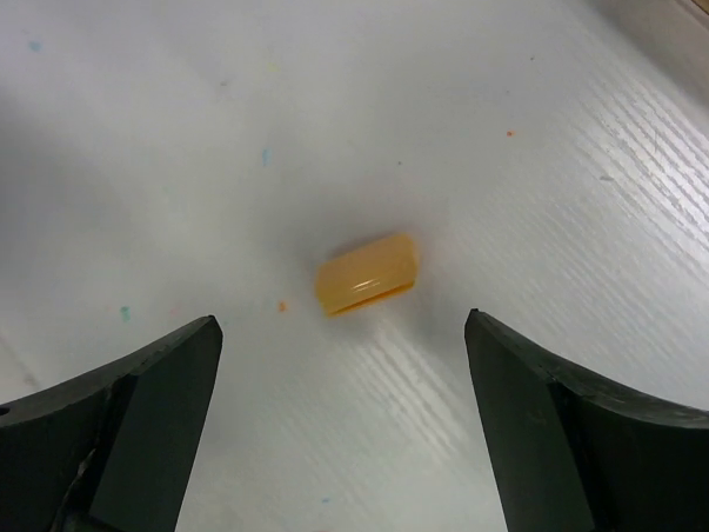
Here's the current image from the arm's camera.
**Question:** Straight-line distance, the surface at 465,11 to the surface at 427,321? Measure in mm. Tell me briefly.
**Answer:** The distance is about 120 millimeters.

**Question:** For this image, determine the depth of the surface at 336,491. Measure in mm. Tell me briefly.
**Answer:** Approximately 213 millimeters.

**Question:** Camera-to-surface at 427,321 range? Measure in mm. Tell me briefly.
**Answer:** I'd estimate 190 millimeters.

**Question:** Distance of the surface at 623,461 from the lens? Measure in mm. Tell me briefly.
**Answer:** Looks like 60 millimeters.

